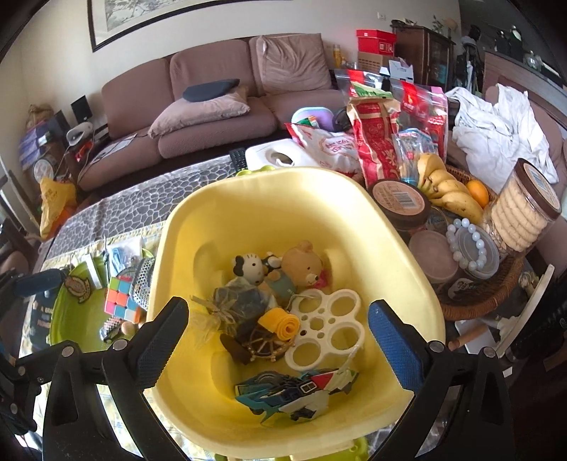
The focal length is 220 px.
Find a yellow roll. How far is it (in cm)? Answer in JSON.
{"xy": [284, 325], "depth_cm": 20.7}
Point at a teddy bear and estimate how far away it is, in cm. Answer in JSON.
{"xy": [301, 264], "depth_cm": 25.7}
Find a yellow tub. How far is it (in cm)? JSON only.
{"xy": [390, 255], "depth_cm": 17.0}
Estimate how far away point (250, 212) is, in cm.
27.4
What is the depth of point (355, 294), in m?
0.240
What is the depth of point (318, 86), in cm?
128.8
